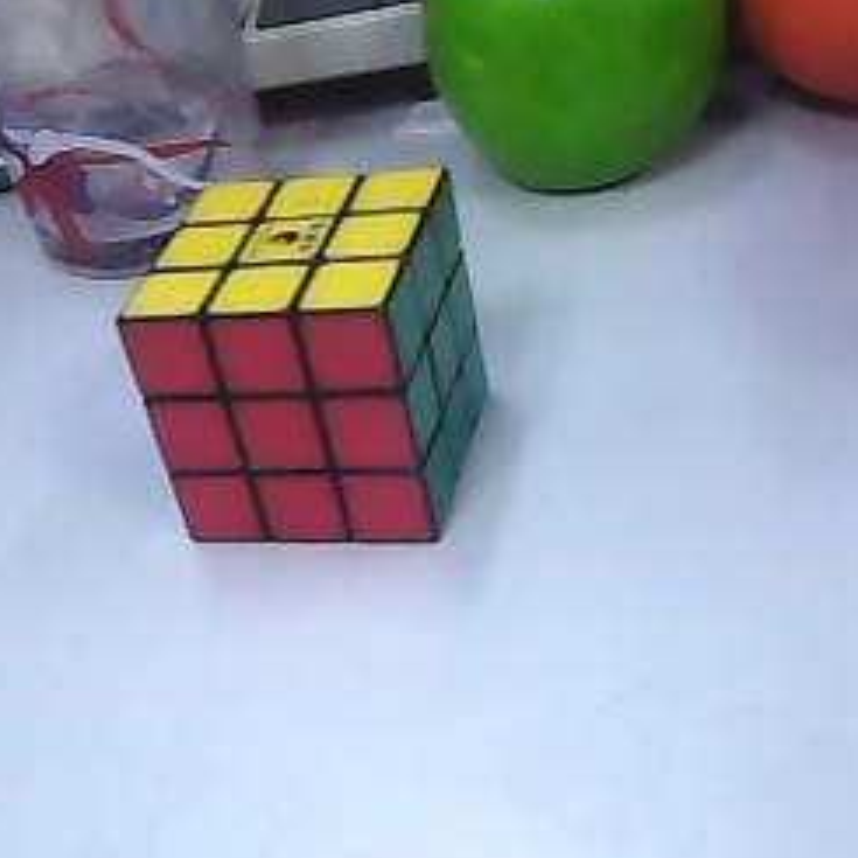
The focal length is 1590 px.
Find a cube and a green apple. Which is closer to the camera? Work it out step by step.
Cube: at (302, 330), depth ≈ 30.9 cm
Green apple: at (576, 8), depth ≈ 39.8 cm
Compare the depths: 30.9 < 39.8
Closer to the camera: cube
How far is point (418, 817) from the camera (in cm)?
27.6
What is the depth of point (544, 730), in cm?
28.6
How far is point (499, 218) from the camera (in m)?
0.44
